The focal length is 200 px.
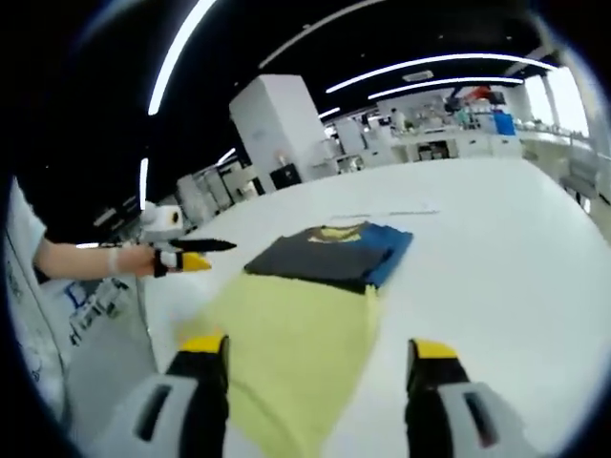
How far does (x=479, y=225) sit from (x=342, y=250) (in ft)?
0.904

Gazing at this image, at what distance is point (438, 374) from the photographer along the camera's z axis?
60 millimetres

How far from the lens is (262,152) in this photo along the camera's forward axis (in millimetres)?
2983

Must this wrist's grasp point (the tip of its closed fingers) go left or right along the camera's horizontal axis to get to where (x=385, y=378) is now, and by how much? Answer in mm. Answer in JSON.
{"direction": "right", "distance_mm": 55}

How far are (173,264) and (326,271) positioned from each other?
0.840 feet

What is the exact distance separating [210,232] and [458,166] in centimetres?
137.7

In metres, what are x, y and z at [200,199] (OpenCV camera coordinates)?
(-3.474, -1.378, 5.184)

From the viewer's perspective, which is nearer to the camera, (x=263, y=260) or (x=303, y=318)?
(x=303, y=318)

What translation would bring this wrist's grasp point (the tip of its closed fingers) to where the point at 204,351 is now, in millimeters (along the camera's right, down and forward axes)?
(-66, -3, -49)

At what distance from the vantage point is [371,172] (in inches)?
37.79

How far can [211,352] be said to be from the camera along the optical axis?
7.9 cm

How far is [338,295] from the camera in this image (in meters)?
0.280

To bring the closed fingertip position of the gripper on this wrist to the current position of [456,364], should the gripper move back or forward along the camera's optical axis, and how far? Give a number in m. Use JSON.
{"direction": "back", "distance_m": 0.064}

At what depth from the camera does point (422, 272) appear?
0.254 metres

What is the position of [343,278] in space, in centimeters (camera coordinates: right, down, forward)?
(4.1, 4.8, 29.2)

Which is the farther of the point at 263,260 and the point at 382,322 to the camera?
the point at 263,260

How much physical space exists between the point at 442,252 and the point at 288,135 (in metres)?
2.937

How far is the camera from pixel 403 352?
0.551 ft

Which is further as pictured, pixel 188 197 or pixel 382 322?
pixel 188 197

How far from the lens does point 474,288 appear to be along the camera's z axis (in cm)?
18.8

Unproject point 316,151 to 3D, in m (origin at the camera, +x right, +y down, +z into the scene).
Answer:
(0.012, -1.361, 2.656)

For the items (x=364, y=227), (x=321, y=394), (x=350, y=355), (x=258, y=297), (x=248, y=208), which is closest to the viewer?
(x=321, y=394)

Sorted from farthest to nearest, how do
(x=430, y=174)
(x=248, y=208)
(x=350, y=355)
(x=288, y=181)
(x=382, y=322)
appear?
(x=288, y=181)
(x=248, y=208)
(x=430, y=174)
(x=382, y=322)
(x=350, y=355)

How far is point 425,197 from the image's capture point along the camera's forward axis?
0.466m

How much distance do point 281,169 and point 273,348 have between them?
280.8 cm

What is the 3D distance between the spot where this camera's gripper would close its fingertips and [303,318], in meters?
0.145

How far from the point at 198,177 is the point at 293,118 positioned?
13.158 feet
